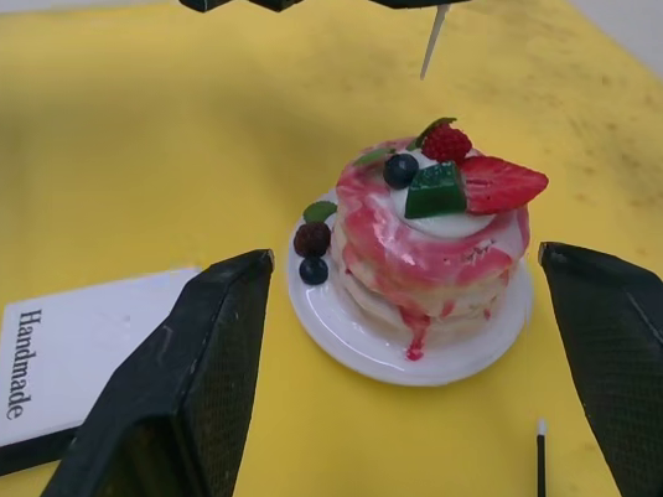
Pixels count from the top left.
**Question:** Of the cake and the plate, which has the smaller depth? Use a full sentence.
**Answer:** Checking the cake against the plate, the one with less depth is the cake.

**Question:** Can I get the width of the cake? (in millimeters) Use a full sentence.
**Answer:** The estimated width of the cake is 86 millimeters.

